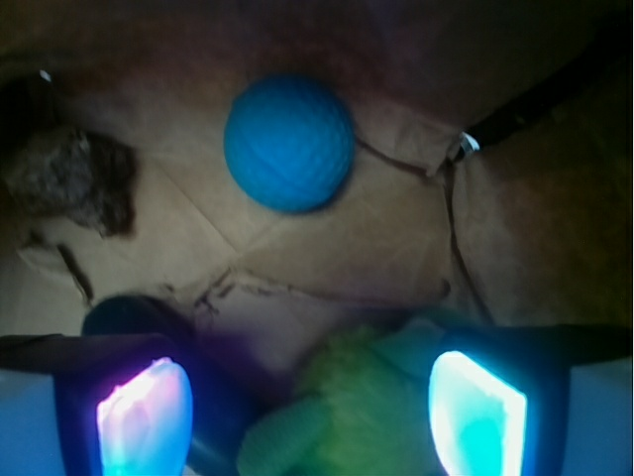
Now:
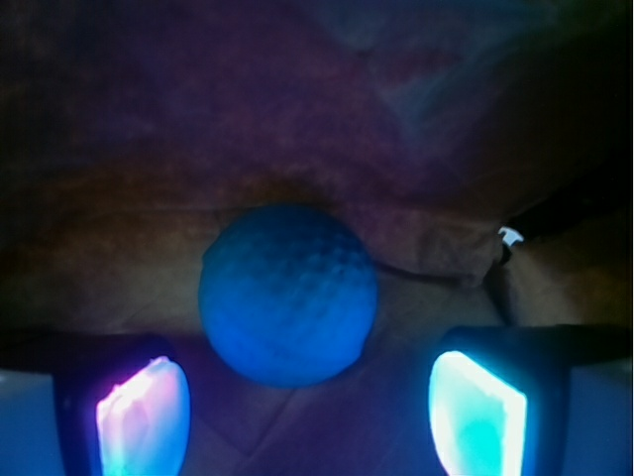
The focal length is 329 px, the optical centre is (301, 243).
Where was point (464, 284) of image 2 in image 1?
[429, 178]
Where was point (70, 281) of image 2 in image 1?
[129, 106]
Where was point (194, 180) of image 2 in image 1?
[236, 41]
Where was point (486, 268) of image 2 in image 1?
[441, 162]
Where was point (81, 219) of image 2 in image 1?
[146, 57]
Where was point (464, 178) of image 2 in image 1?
[434, 81]
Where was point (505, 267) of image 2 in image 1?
[456, 164]
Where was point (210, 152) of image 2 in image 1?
[252, 20]
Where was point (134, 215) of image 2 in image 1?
[185, 62]
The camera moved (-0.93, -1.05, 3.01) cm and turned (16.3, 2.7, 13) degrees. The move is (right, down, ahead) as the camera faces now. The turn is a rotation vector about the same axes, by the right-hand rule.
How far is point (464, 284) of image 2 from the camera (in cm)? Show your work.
In image 1: (429, 178)
Lens distortion: small
With the camera's turn undone = (429, 178) rotated by (-16.3, -2.7, -13) degrees = (402, 248)
Disparity in x = 402 - 464 = -62 px
Pixels from centre = 402 - 301 = 101 px
Depth = (focal length × move right - pixels from centre × move ahead) / disparity = (329 × (-0.93) - 101 × 3.01) / (-62) = (-305.97 - 304.01) / (-62) = -609.98 / (-62) = 9.8 cm
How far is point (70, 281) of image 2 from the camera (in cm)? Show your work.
In image 1: (129, 106)
Lens distortion: too large to triangulate
Depth by eye ≈ 8.4 cm
